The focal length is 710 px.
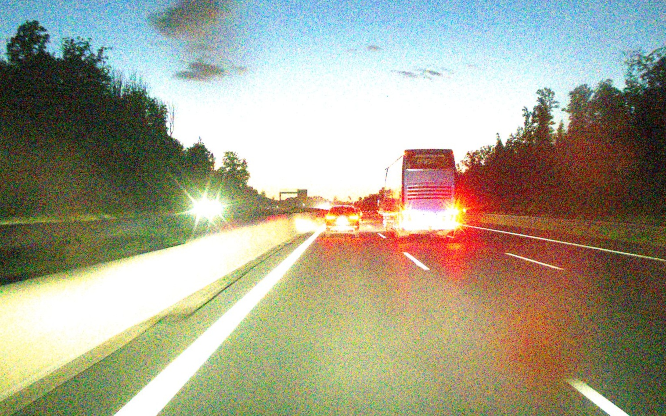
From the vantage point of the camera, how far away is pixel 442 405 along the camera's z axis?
5.58 meters

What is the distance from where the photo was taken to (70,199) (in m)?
68.4

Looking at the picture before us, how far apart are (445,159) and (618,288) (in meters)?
18.0

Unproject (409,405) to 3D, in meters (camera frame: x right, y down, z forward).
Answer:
(0.60, 1.48, 5.58)

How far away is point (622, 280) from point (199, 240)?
8922mm

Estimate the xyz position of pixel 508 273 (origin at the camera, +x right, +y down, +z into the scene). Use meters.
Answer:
(4.15, 1.47, 16.68)

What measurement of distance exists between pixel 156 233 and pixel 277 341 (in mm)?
8935

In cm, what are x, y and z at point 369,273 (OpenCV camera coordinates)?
(87, 146, 1666)

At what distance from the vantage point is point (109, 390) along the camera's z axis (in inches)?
233

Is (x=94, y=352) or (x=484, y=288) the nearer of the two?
(x=94, y=352)

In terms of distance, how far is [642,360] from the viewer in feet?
23.6

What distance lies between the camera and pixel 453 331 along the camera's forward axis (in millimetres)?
8830

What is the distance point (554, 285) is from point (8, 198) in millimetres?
51257

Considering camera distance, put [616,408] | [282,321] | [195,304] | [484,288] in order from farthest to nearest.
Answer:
[484,288] → [195,304] → [282,321] → [616,408]

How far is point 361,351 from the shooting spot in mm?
7646

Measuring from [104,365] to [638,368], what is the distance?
204 inches

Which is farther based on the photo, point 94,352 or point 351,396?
point 94,352

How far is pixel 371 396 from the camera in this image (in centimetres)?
586

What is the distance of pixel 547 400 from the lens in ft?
18.7

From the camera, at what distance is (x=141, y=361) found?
7079 mm

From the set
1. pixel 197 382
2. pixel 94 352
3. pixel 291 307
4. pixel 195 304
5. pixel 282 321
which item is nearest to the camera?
pixel 197 382

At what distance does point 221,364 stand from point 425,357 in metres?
2.07

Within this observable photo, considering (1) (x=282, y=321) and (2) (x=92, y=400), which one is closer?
(2) (x=92, y=400)
